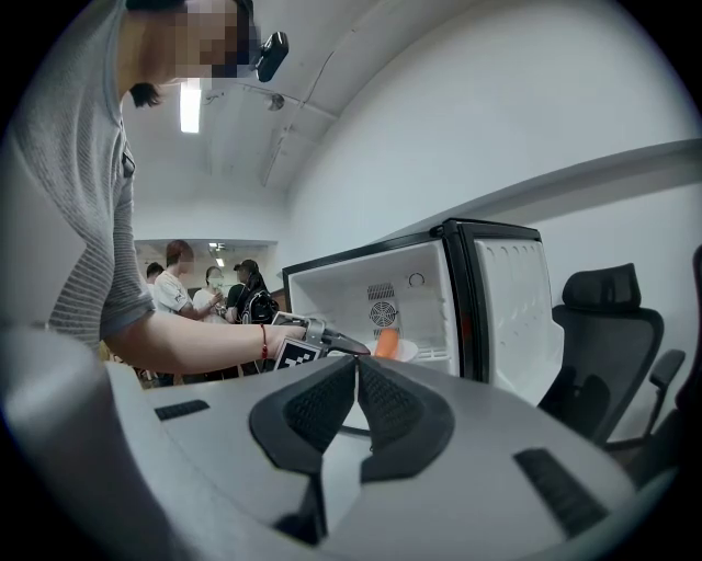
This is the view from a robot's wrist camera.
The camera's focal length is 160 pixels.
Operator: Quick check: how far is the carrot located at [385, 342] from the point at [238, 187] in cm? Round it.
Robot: 307 centimetres
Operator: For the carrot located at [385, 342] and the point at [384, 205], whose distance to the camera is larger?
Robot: The point at [384, 205]
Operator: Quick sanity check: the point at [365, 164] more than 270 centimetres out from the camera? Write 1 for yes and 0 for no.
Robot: 0
